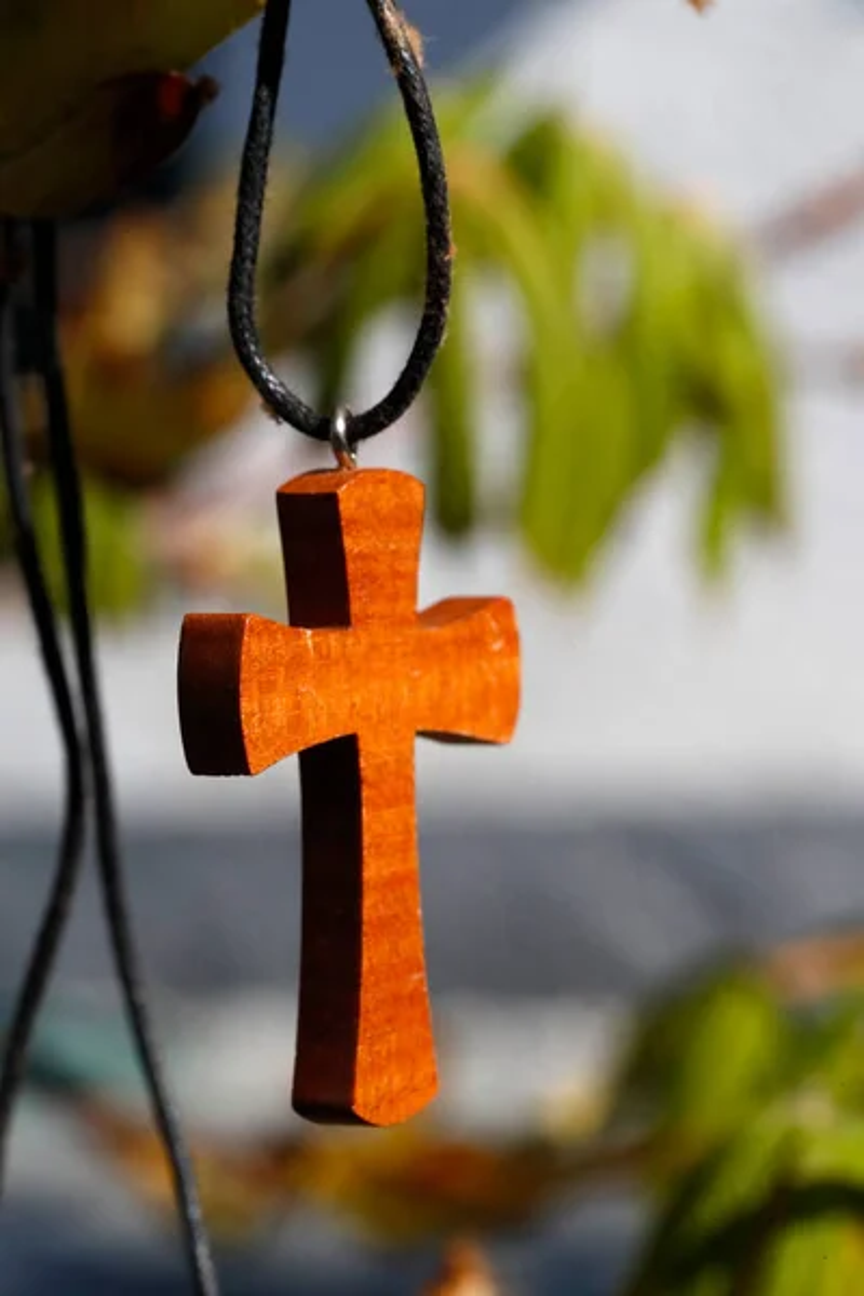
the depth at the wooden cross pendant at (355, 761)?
About 15.9 centimetres.

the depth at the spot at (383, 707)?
About 16.1 centimetres.

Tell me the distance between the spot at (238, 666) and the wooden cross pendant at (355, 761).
About 1.2 centimetres.

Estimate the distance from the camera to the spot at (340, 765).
About 16.0 centimetres.

